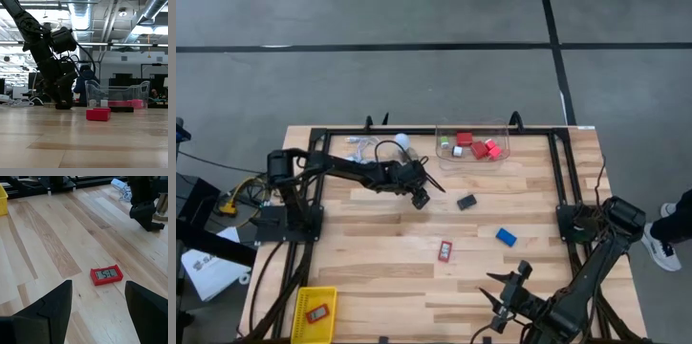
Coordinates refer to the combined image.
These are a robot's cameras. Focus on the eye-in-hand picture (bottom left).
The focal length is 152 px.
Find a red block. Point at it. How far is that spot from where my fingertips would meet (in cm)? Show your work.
Where the fingertips would meet: at (100, 286), depth ≈ 10.9 cm
Red block: at (106, 275), depth ≈ 31.4 cm
Forward = object depth − fingertip depth = 31.4 − 10.9 = 20.5 cm
Right of the fingertips ≈ 3.2 cm
Down from the fingertips ≈ 1.1 cm
Straight-line distance = √(forward² + right² + down²) = √(20.5² + 3.2² + 1.1²) = 20.8 cm
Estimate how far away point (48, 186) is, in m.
0.575
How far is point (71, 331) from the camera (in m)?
0.243
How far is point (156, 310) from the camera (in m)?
0.068
